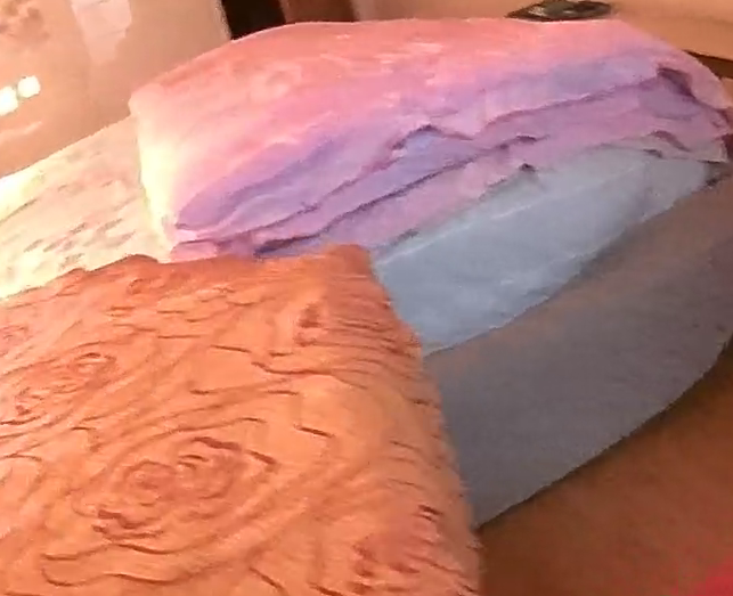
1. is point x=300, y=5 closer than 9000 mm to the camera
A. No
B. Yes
B. Yes
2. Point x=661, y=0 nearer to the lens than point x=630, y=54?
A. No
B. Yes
A. No
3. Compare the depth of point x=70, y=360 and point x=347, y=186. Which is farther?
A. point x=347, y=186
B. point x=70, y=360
A. point x=347, y=186
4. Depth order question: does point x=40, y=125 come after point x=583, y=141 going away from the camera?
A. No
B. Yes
B. Yes
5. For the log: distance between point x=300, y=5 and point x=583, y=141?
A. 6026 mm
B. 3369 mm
B. 3369 mm
